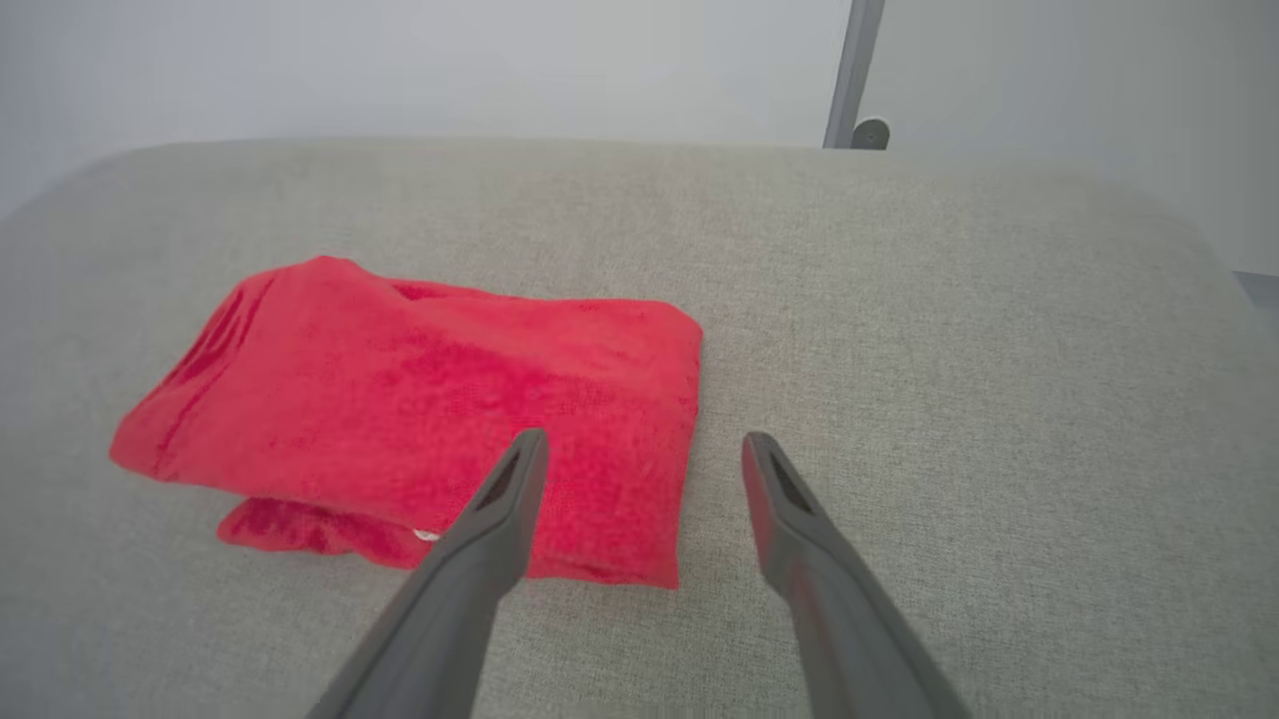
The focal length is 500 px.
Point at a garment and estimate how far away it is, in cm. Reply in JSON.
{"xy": [430, 409], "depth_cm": 19.9}
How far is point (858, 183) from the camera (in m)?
0.350
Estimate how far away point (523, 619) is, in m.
0.196
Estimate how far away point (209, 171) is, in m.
0.445
